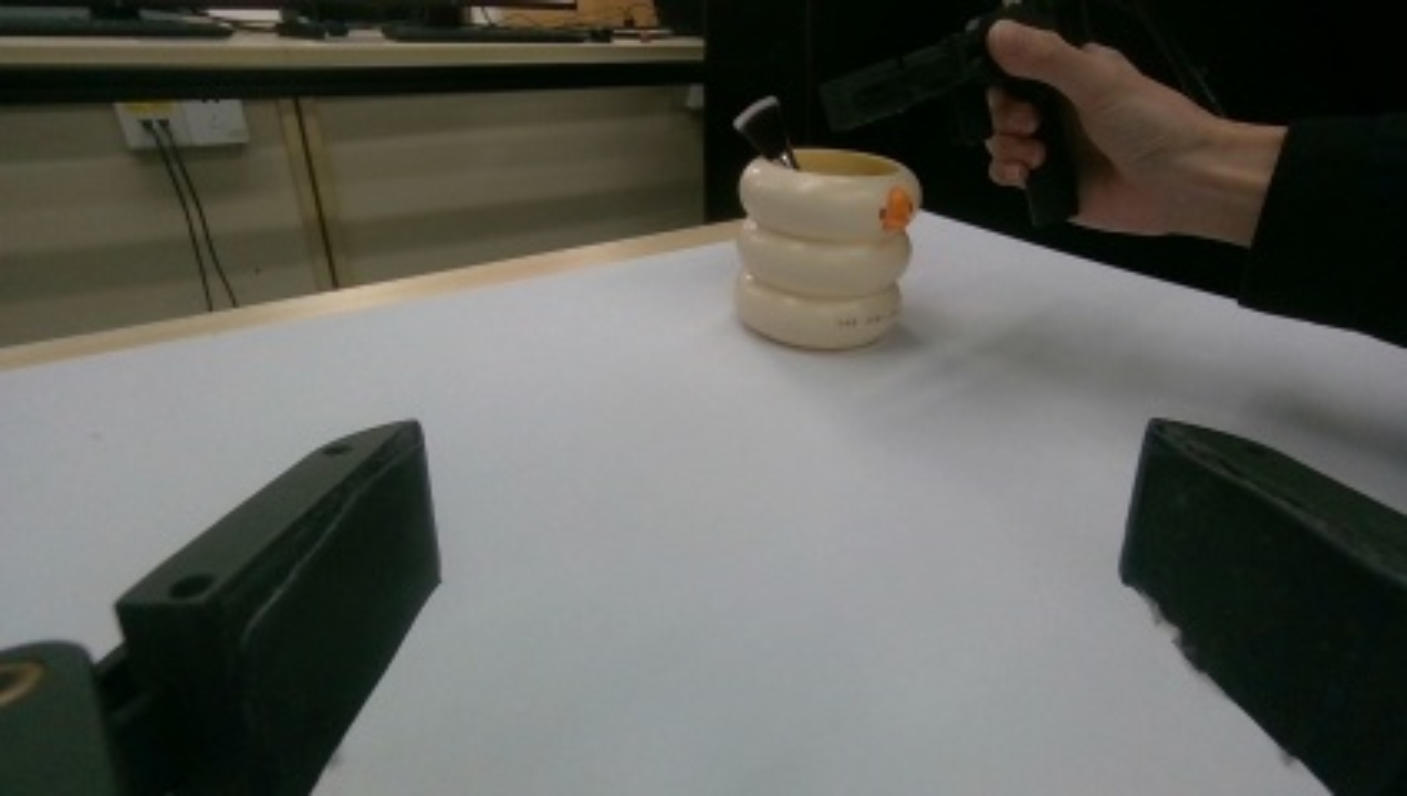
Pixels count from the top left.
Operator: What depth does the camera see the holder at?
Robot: 38.8 centimetres
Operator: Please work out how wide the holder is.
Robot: 9.7 centimetres
